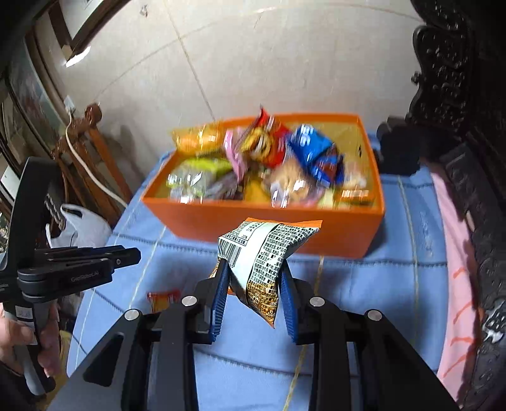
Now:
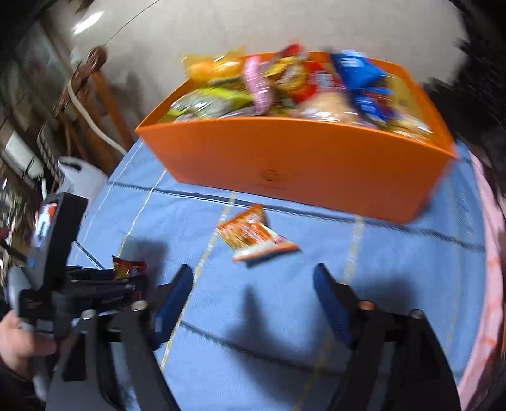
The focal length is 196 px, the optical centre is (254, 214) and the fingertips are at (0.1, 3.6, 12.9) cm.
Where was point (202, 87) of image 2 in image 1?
[190, 158]
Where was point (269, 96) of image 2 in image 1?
[244, 166]
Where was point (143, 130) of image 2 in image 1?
[146, 200]
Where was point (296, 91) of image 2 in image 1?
[266, 159]
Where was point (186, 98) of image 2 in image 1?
[178, 171]
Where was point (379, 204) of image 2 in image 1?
[337, 247]
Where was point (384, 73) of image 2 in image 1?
[333, 142]
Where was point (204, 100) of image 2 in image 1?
[192, 173]
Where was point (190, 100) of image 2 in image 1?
[181, 173]
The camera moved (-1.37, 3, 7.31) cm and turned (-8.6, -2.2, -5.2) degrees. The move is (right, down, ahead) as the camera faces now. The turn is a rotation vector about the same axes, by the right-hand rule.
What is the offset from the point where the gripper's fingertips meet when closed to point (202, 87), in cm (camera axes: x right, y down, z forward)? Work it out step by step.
Match in image 1: (190, 158)
Lens distortion: too large to triangulate
Estimated depth: about 23.4 cm
Right of the camera: about -7.7 cm
Down from the camera: about -18.7 cm
From the fingertips = (right, down, depth) - fingertips = (-7.7, -18.7, 23.4) - (0.1, 3.6, 12.9) = (-7.8, -22.3, 10.5) cm
Would closing now pinch that exact spot? no
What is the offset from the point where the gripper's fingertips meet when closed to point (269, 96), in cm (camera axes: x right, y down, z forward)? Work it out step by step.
Match in image 1: (244, 166)
Lens distortion: too large to triangulate
Estimated depth: about 22.1 cm
Right of the camera: about 2.0 cm
Down from the camera: about -15.5 cm
From the fingertips = (right, down, depth) - fingertips = (2.0, -15.5, 22.1) - (0.1, 3.6, 12.9) = (1.9, -19.1, 9.2) cm
Would closing now pinch that exact spot? no
